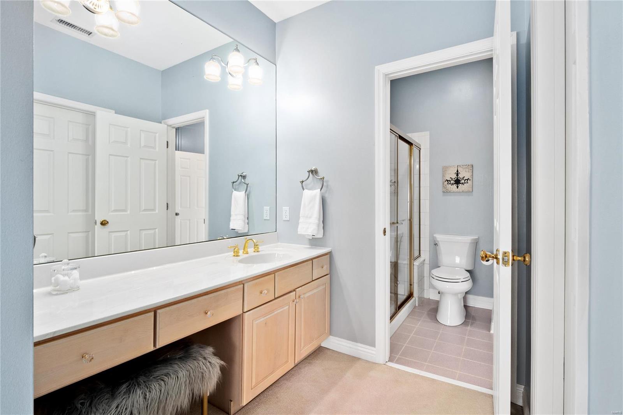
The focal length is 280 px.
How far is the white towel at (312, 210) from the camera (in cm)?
220.1
